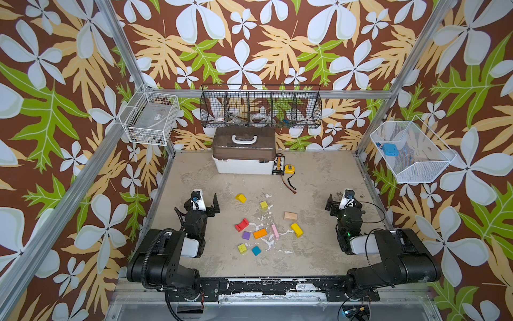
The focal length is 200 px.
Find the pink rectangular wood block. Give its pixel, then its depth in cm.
(276, 234), 87.6 cm
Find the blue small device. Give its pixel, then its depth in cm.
(391, 149), 87.5 cm
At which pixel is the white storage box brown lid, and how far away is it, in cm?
(241, 150), 96.0 cm
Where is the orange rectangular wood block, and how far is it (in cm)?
(261, 233), 89.8 cm
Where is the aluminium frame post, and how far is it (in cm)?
(400, 85), 90.5 cm
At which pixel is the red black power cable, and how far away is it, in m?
(292, 187), 1.056 m
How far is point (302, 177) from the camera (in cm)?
111.0
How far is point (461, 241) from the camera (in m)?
0.636
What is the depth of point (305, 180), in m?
1.088
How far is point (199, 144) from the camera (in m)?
1.225
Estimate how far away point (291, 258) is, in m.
0.838
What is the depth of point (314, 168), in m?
1.145
